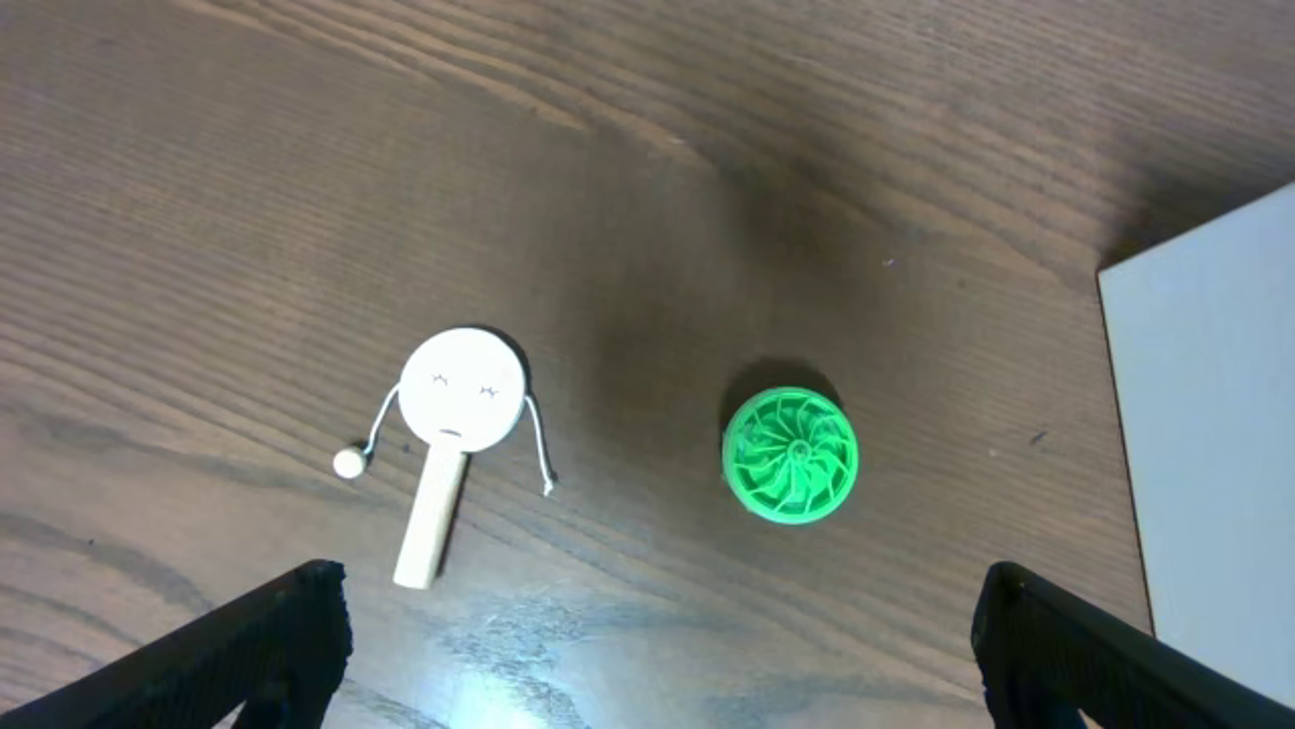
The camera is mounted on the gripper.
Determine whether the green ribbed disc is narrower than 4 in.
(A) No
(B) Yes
(B)
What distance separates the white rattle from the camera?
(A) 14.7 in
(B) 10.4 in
(B)
